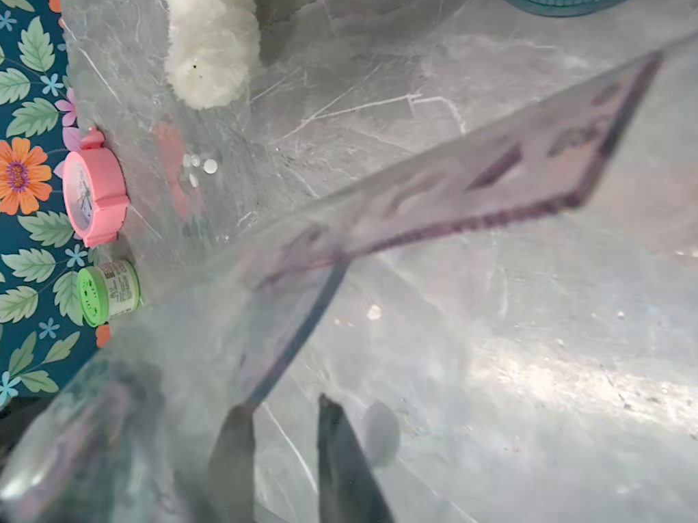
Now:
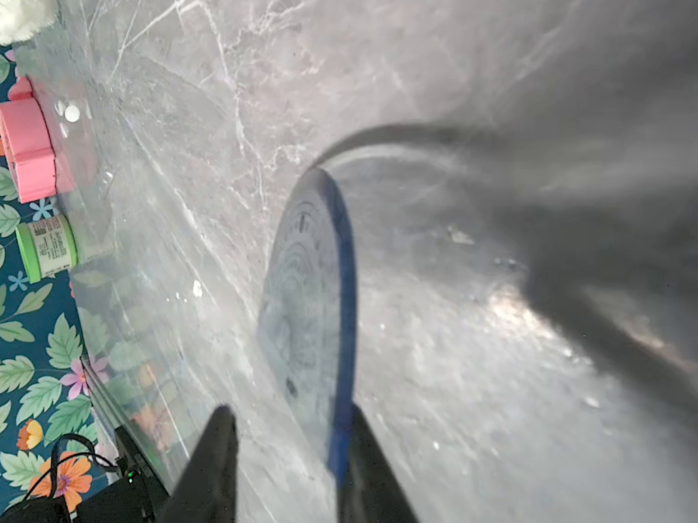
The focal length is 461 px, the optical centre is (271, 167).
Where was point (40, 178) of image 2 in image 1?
[111, 223]
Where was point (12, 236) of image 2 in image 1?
[48, 282]
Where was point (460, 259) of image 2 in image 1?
out of view
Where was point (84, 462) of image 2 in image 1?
out of view
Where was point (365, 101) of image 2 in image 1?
[624, 175]
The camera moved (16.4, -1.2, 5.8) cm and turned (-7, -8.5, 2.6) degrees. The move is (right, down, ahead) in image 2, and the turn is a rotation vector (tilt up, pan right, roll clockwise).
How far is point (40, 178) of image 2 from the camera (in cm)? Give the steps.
Match in image 1: (111, 223)
Lens distortion: small
Without the rotation = (111, 223) rotated by (7, 8.5, -2.6) degrees = (187, 171)
Shift in x = 187 - 40 = 147 px
Pixels from centre = 187 - 271 = -84 px
Depth = (focal length · move right - pixels from centre · move ahead) / shift = (461 · 16.4 - (-84) · 5.8) / 147 = (7560.4 - (-487.2)) / 147 = 8047.6 / 147 = 54.7 cm
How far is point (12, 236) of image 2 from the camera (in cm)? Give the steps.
Match in image 1: (48, 282)
Lens distortion: small, but non-square pixels can throw off triangulation
Estimated depth ≈ 69.4 cm
